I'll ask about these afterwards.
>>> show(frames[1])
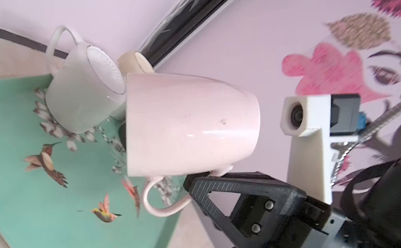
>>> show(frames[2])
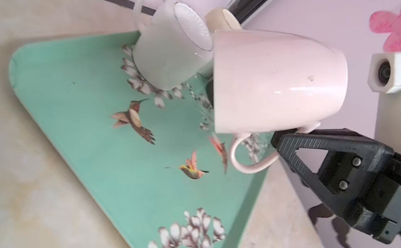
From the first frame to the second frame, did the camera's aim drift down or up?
Down.
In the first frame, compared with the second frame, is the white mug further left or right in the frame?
Left.
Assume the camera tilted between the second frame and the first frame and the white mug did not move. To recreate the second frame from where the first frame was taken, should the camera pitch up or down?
Down.
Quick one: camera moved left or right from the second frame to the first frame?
Right.
